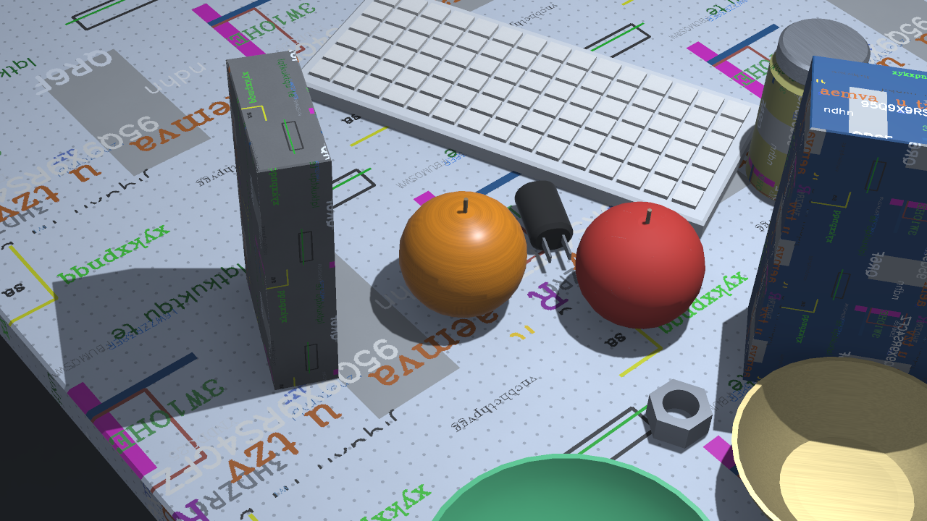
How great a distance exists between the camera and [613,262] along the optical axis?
0.867 m

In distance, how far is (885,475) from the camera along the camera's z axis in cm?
83.8

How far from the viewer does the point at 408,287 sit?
0.896m

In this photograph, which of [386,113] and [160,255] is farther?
[386,113]

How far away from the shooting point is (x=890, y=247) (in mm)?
792

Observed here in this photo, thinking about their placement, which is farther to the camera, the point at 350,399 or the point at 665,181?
the point at 665,181

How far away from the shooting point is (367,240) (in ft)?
3.132

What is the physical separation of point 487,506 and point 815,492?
0.607 ft

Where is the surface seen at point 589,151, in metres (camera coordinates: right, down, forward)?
(0.082, -0.072, 0.996)

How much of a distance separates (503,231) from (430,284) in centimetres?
5.2

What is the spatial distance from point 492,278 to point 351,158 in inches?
7.21

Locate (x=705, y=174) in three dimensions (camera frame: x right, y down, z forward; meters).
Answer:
(0.157, -0.056, 0.985)

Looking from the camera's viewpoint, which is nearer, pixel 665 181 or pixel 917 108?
pixel 917 108

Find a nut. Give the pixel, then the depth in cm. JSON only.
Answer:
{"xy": [682, 401], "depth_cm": 86.4}

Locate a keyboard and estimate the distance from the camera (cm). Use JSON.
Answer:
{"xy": [535, 105], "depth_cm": 103.1}

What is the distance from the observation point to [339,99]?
3.388 ft

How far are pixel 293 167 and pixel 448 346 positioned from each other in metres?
0.191

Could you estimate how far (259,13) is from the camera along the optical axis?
3.653ft

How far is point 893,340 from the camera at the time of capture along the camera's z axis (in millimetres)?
840
